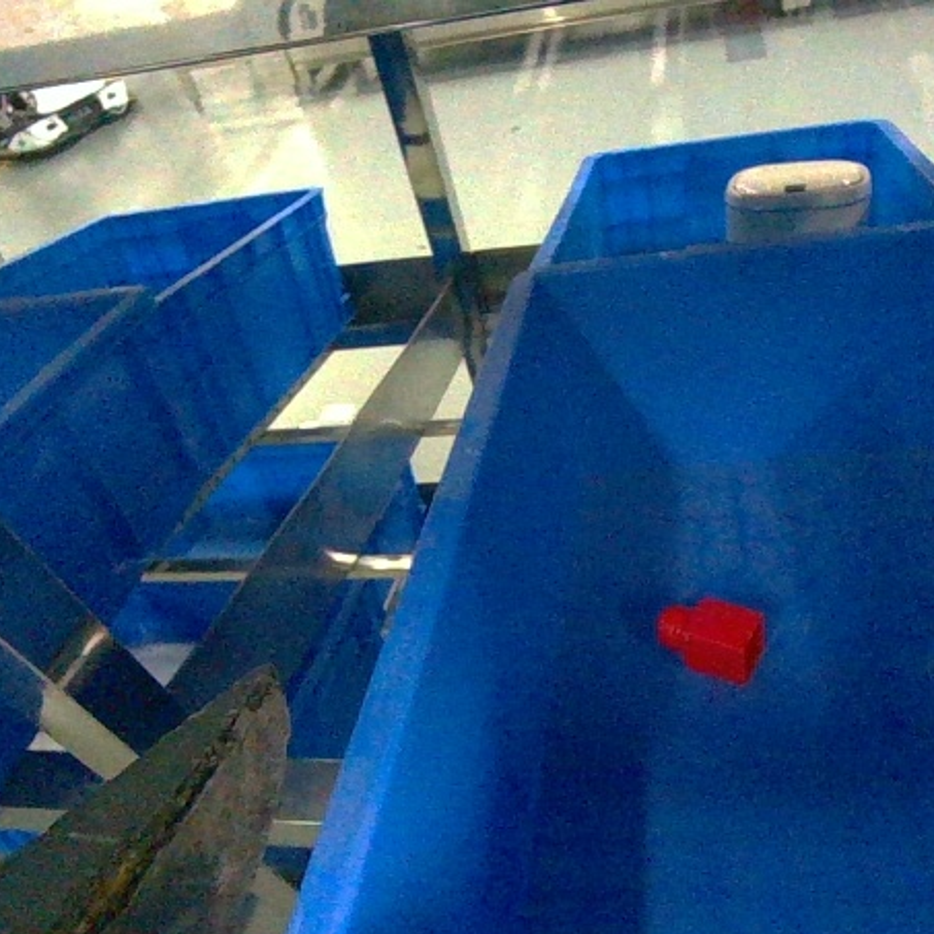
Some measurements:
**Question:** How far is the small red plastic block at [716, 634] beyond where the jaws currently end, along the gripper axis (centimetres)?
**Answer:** Something like 29.1 centimeters.

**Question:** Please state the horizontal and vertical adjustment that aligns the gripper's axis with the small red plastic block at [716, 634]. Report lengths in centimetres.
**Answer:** Go 7.8 centimeters to the right and 22.1 centimeters down.

